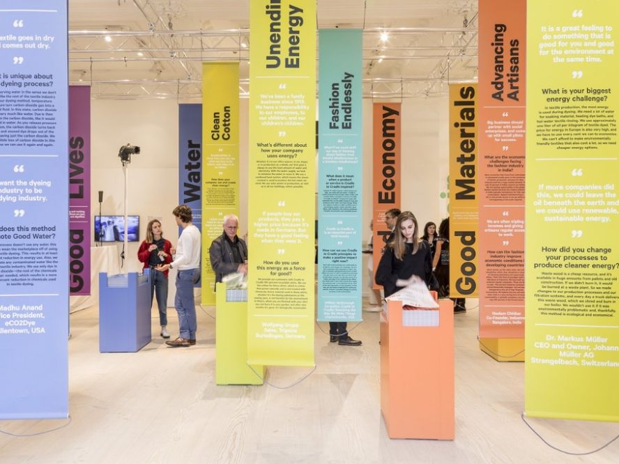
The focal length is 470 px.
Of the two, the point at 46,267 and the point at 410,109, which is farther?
the point at 410,109

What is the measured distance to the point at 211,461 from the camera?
2.79 meters

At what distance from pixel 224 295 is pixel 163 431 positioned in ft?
4.03

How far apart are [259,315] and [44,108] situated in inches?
77.8

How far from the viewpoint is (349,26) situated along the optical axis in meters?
8.32

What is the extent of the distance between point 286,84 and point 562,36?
1.85m

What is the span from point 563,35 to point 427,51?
6591mm

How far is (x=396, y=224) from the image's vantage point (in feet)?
13.9

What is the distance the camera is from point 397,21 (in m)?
8.34

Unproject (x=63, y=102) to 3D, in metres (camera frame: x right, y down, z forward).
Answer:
(-1.50, -0.79, 2.83)

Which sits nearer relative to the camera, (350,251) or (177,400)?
(177,400)

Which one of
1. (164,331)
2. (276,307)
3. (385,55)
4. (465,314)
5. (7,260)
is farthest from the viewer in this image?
(385,55)

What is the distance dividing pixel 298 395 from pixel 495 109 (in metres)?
3.10

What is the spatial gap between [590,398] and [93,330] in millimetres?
5946

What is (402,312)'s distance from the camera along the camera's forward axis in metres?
3.08

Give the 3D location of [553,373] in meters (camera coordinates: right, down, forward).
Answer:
(1.55, 0.91, 3.05)

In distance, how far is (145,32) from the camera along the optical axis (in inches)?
274

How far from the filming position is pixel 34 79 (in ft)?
9.23

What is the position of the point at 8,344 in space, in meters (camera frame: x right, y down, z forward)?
(-1.80, 0.67, 2.79)

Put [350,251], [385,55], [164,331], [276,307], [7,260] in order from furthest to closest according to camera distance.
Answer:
1. [385,55]
2. [164,331]
3. [350,251]
4. [276,307]
5. [7,260]

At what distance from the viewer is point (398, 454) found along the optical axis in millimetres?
2887

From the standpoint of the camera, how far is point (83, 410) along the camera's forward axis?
3598mm

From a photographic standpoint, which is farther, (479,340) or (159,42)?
(159,42)
